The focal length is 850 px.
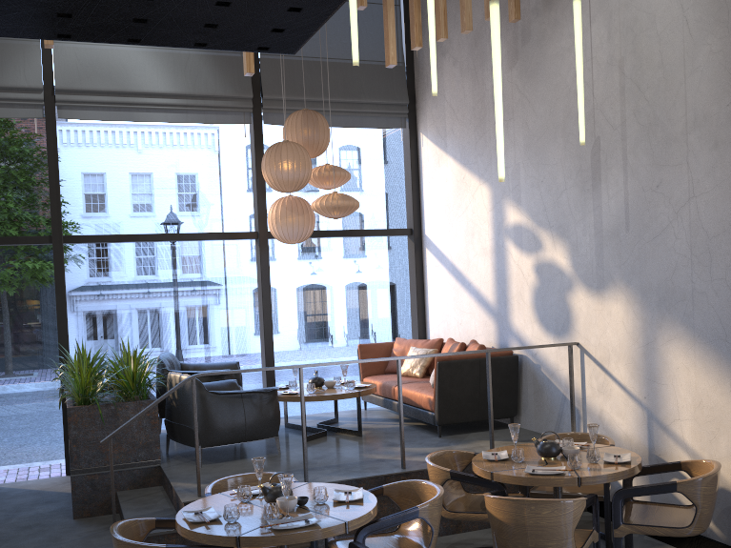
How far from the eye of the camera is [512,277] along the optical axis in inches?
311

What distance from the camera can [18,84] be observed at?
842 centimetres

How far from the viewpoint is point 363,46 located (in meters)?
9.70

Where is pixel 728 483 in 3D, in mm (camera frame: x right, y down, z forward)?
(2349, 1356, 5322)

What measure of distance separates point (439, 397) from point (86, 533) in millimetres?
3088

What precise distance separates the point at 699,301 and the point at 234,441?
376 centimetres

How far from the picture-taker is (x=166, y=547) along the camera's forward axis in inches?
163

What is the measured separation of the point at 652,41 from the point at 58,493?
630 centimetres

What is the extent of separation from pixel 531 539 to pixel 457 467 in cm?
147

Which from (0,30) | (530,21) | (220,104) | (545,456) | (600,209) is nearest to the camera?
(0,30)

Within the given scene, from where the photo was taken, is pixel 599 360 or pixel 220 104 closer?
pixel 599 360

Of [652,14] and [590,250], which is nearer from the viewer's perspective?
[652,14]

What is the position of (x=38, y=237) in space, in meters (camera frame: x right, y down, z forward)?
(-3.23, -0.35, 8.54)

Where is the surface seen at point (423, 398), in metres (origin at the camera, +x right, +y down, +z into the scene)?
(0.54, 1.16, 7.77)

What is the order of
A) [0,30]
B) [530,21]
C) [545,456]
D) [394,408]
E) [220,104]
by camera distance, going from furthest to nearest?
[220,104] > [394,408] > [530,21] > [545,456] > [0,30]

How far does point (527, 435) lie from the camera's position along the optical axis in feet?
24.4

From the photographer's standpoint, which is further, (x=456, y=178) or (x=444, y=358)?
(x=456, y=178)

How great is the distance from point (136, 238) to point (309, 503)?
4.94 meters

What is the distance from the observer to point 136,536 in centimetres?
461

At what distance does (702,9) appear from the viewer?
17.8 ft

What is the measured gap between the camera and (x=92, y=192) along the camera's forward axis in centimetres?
2511

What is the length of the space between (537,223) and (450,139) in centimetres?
198

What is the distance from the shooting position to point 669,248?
580cm
